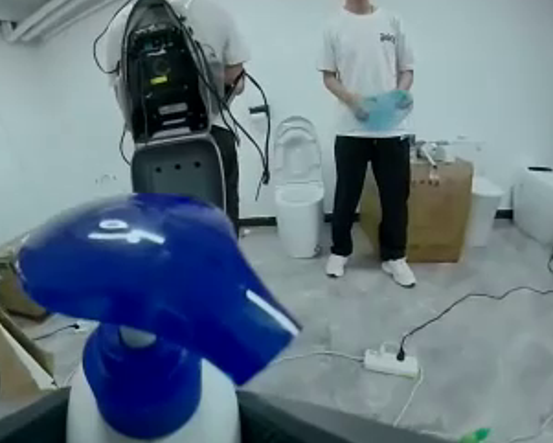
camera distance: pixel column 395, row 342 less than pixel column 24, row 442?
No

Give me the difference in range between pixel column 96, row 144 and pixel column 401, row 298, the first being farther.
Depth difference is 0.83 m.

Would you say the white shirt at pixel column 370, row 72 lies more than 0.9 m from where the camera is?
Yes

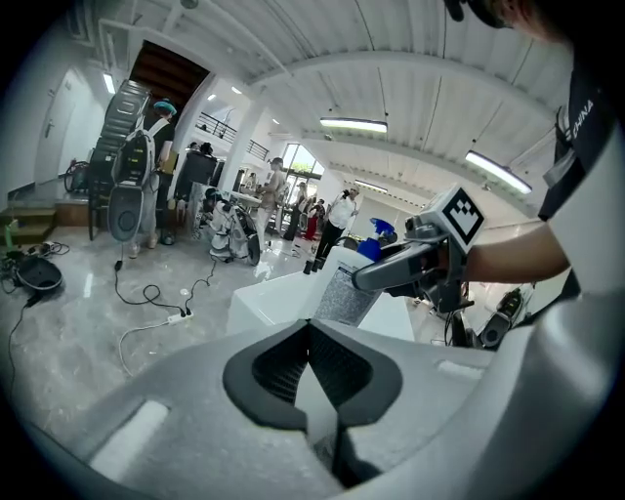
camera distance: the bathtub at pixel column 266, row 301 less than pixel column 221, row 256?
Yes

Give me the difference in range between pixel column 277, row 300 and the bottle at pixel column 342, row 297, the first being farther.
Depth difference is 0.39 m.

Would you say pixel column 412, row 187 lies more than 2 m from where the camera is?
Yes

